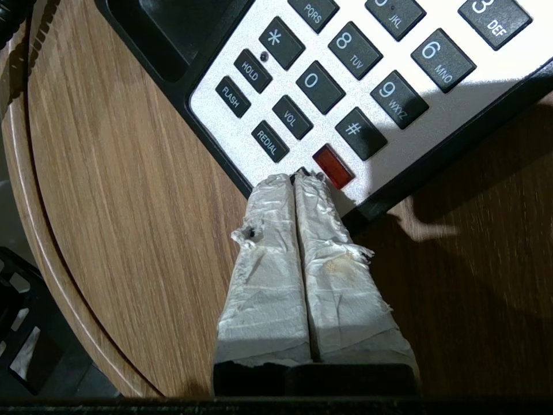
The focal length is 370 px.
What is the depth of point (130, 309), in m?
0.22
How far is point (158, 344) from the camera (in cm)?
21.7
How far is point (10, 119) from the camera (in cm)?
23.1
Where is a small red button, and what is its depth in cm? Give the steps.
Pixel: (333, 166)
Opposite edges: (319, 149), (347, 184)
Size in pixels = √((347 - 319)² + (184 - 149)²) = 45 px
Real size ≈ 1.4 cm
Distance from the camera = focal length · real size / size in pixels = 370 · 1.4 / 45 = 11.5 cm
